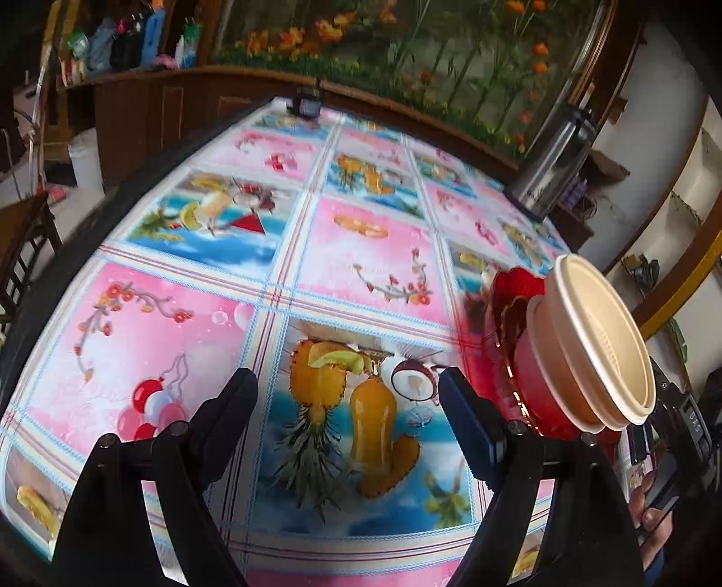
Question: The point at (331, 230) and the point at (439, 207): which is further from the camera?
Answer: The point at (439, 207)

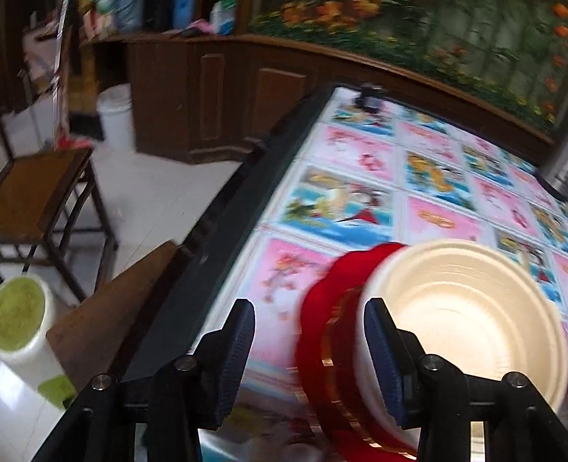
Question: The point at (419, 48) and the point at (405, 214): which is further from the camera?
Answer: The point at (419, 48)

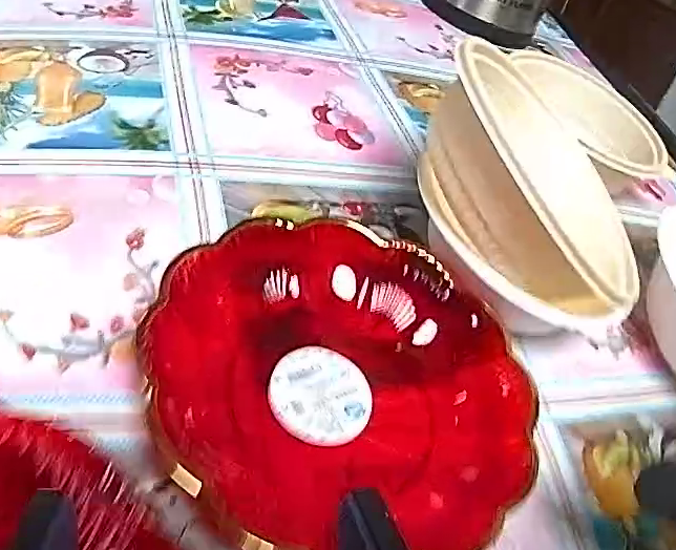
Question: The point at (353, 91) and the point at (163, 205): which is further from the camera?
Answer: The point at (353, 91)

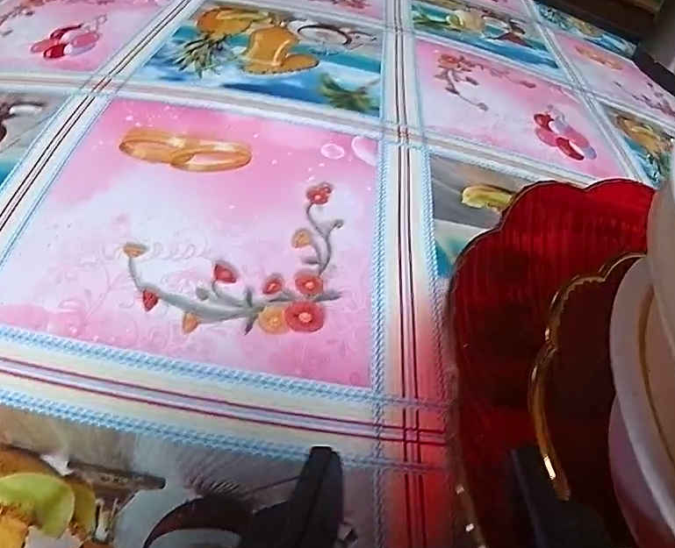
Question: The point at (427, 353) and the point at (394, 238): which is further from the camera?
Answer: The point at (394, 238)

